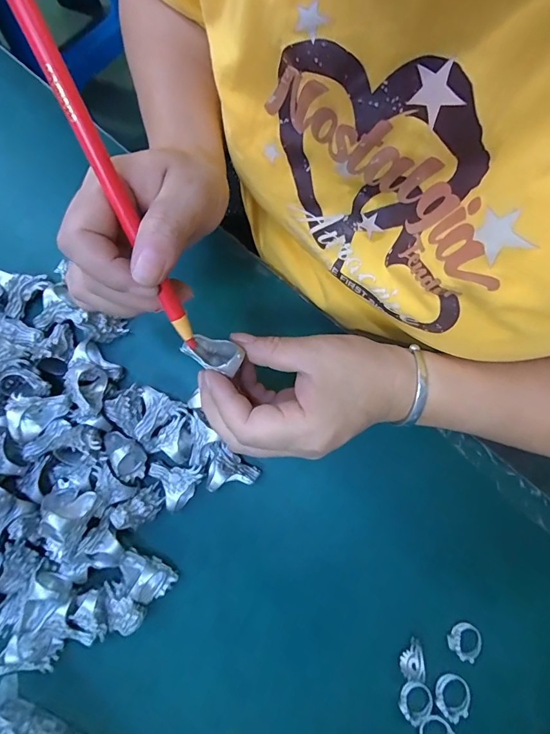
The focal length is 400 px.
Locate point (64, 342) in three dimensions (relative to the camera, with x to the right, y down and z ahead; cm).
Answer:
(-15.8, -2.0, 29.9)

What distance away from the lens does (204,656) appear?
291mm

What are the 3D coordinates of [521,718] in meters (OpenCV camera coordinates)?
(0.164, 0.230, 0.279)

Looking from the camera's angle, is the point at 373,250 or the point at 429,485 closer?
the point at 373,250

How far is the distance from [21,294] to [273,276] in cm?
19.6

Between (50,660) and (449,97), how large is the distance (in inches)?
15.16

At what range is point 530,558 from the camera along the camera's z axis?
11.52 inches

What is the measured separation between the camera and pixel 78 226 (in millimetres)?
169

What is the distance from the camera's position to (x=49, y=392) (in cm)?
28.8

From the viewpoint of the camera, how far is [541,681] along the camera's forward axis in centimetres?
28.3

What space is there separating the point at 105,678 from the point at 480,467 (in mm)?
299

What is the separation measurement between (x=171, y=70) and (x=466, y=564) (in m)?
0.39

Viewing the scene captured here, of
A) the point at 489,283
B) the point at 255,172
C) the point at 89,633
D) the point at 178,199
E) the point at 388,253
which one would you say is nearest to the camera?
the point at 489,283

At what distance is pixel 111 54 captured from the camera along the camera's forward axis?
0.95 m

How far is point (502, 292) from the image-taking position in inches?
6.30

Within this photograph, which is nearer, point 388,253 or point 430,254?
point 430,254

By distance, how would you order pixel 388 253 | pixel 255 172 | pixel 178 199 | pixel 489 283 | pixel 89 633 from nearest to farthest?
pixel 489 283
pixel 178 199
pixel 388 253
pixel 255 172
pixel 89 633

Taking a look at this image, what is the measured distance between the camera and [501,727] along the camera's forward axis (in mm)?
276

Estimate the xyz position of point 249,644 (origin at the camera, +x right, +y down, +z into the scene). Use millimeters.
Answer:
(-17, 192, 294)

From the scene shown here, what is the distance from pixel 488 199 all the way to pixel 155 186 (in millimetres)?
148

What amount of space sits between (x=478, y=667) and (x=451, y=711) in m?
0.03

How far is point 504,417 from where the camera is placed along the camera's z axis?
0.23m
